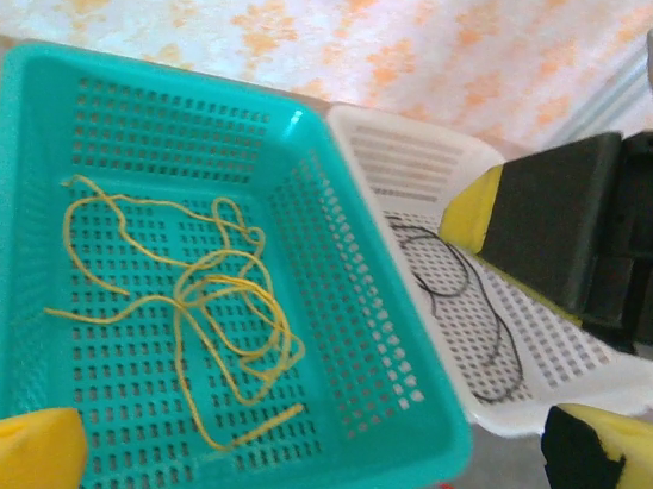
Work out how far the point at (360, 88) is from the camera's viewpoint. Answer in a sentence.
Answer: The z-distance from the camera to the point at (360, 88) is 49.5 cm.
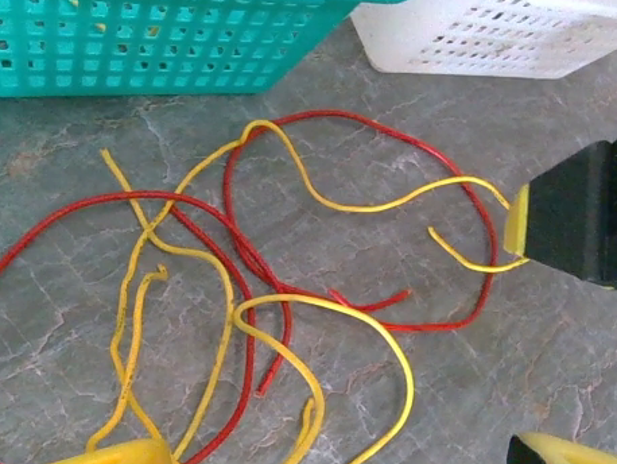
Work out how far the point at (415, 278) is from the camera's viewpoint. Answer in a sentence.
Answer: The z-distance from the camera to the point at (415, 278) is 29.1 cm.
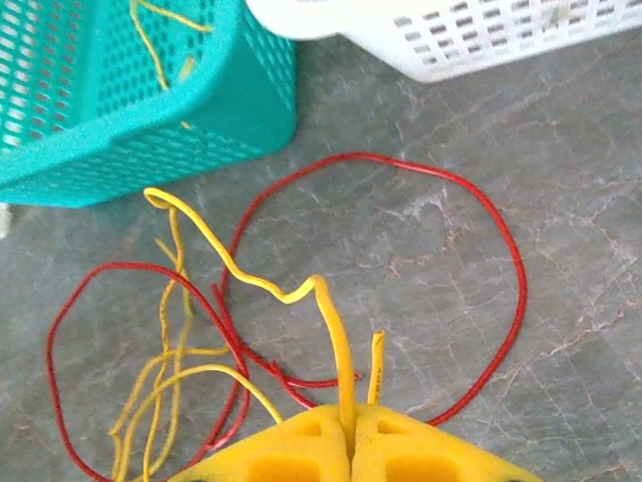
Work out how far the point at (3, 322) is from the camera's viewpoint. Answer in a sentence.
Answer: The z-distance from the camera to the point at (3, 322) is 38.1 cm.
